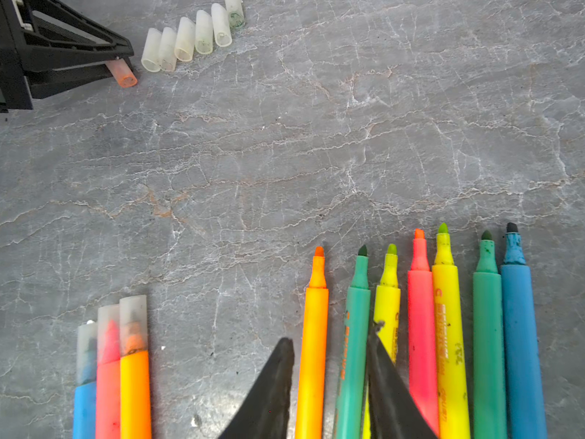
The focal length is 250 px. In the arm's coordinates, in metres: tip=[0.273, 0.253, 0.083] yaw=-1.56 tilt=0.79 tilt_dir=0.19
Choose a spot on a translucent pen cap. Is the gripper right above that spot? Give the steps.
Translucent pen cap: pixel (134, 305)
Spot straight below the gripper: (342, 330)
Offset right in the picture ≈ -0.144 m
Offset up in the picture ≈ 0.014 m
Picture right, in the arm's axes = (cos(yaw), sin(yaw)) = (cos(-1.56), sin(-1.56)) = (0.011, -1.000)
Picture up, in the arm's axes = (-sin(yaw), cos(yaw)) = (1.000, 0.011)
Move = offset right · picture right + offset up · picture up = -0.144 · (0.011, -1.000) + 0.014 · (1.000, 0.011) = (0.012, 0.144) m
Target = tip + move = (0.273, 0.253) + (0.012, 0.144) = (0.285, 0.397) m
Length of the move = √(0.012² + 0.144²) = 0.144 m
Lined up (within 0.02 m)? 0.144 ≥ 0.02, so no
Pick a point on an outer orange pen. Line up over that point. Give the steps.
Outer orange pen: pixel (312, 372)
Spot straight below the gripper: (342, 330)
Offset right in the picture ≈ -0.019 m
Offset up in the picture ≈ -0.022 m
Picture right, in the arm's axes = (cos(yaw), sin(yaw)) = (cos(-1.56), sin(-1.56)) = (0.011, -1.000)
Picture up, in the arm's axes = (-sin(yaw), cos(yaw)) = (1.000, 0.011)
Move = offset right · picture right + offset up · picture up = -0.019 · (0.011, -1.000) + (-0.022) · (1.000, 0.011) = (-0.022, 0.019) m
Target = tip + move = (0.273, 0.253) + (-0.022, 0.019) = (0.251, 0.272) m
Length of the move = √((-0.022)² + 0.019²) = 0.029 m
Lined up to begin with (within 0.02 m)? 0.029 ≥ 0.02, so no
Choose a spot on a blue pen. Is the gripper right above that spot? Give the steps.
Blue pen: pixel (524, 380)
Spot straight below the gripper: (342, 330)
Offset right in the picture ≈ 0.095 m
Offset up in the picture ≈ -0.021 m
Picture right, in the arm's axes = (cos(yaw), sin(yaw)) = (cos(-1.56), sin(-1.56)) = (0.011, -1.000)
Picture up, in the arm's axes = (-sin(yaw), cos(yaw)) = (1.000, 0.011)
Move = offset right · picture right + offset up · picture up = 0.095 · (0.011, -1.000) + (-0.021) · (1.000, 0.011) = (-0.020, -0.095) m
Target = tip + move = (0.273, 0.253) + (-0.020, -0.095) = (0.253, 0.158) m
Length of the move = √((-0.020)² + (-0.095)²) = 0.097 m
Lined up (within 0.02 m)? 0.097 ≥ 0.02, so no
